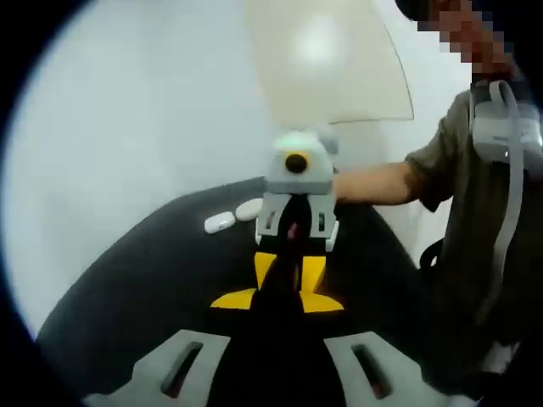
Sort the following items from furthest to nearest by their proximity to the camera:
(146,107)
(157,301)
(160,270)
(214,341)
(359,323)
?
(146,107) > (160,270) > (157,301) > (359,323) > (214,341)

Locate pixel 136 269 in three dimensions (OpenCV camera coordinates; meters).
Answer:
(-0.258, 0.109, 0.236)

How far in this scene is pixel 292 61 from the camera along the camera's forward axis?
1.597ft

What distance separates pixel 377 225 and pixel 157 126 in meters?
0.85

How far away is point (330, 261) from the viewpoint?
185mm

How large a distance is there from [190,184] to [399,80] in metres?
1.01

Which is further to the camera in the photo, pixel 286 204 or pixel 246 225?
pixel 246 225

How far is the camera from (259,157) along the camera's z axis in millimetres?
650

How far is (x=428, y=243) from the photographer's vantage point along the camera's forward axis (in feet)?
2.45

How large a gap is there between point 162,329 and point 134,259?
226 millimetres

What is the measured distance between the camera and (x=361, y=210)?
0.27 m

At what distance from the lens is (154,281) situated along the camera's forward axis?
202 mm

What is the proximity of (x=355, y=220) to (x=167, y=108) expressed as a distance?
786 millimetres

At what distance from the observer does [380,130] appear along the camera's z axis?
1.908 ft

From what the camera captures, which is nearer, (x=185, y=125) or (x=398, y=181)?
(x=398, y=181)

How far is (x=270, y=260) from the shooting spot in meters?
0.17

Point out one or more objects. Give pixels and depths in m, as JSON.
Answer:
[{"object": "black table", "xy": [136, 288], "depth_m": 0.186}, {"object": "beige panel", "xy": [331, 59], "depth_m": 0.473}]

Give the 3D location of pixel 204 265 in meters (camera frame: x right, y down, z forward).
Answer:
(-0.101, 0.078, 0.223)
